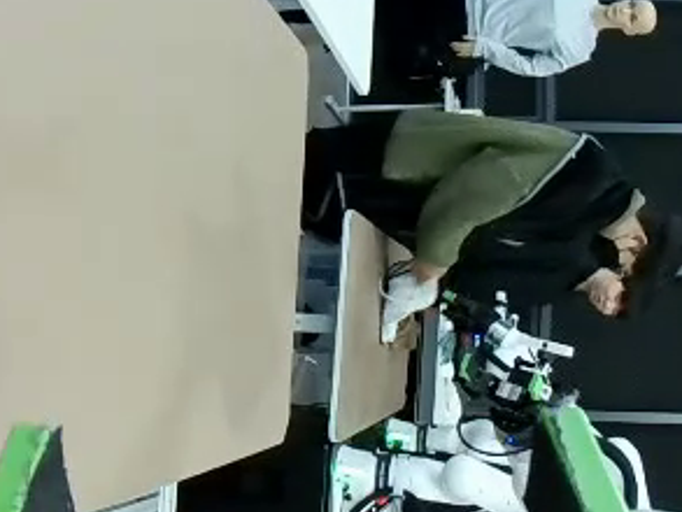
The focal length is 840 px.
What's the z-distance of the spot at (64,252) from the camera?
62 cm
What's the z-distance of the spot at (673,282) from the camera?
474 cm
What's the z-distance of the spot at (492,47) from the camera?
321 cm
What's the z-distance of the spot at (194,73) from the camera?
84 cm
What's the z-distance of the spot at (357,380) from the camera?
230 cm
